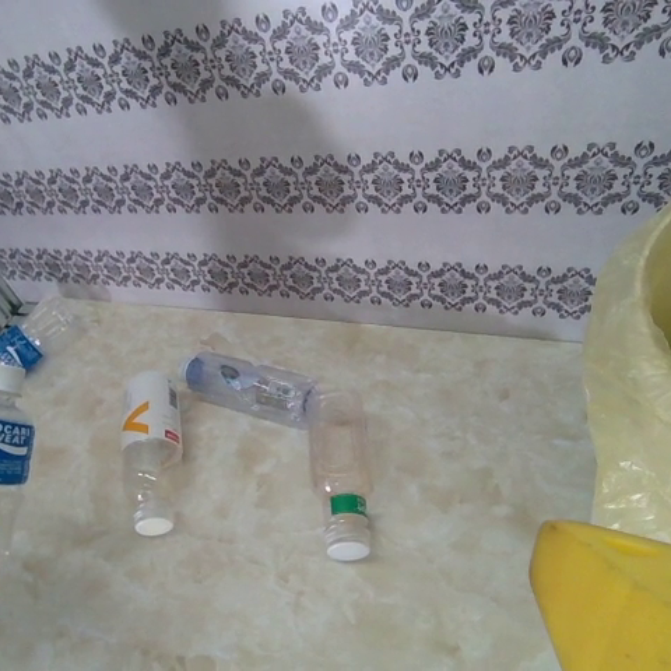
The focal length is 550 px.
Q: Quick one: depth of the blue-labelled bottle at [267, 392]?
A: approx. 0.607 meters
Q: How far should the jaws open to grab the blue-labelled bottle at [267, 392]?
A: approx. 0.057 meters
